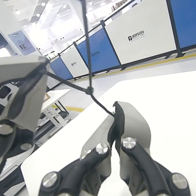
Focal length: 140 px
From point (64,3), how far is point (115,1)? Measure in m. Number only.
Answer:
1.892
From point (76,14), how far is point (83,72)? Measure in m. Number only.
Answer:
2.855
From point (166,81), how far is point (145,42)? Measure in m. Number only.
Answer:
2.300
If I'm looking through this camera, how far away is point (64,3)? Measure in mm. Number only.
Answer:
5573
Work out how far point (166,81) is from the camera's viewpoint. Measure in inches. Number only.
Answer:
18.0
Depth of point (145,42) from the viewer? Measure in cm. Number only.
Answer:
245.5
